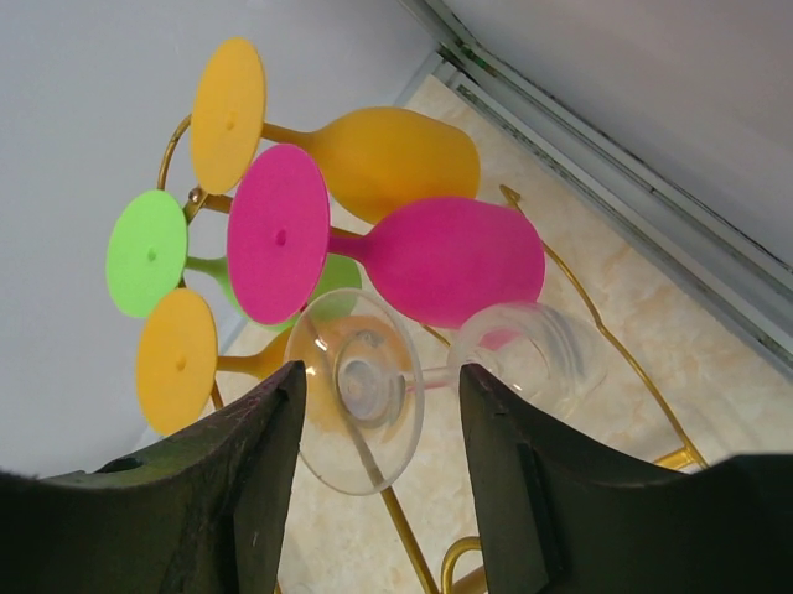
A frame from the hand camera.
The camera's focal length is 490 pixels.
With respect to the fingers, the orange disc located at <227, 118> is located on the left.
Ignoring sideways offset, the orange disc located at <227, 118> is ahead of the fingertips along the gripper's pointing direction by 14.3 cm.
